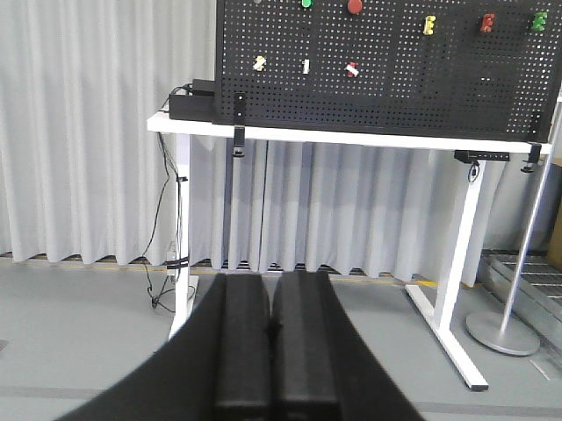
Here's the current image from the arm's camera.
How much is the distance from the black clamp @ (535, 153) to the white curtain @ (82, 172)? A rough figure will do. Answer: 1.75 metres
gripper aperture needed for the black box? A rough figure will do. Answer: 0.07 metres
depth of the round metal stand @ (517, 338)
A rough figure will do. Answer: 1.76 metres
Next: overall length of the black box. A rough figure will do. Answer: 0.13 metres
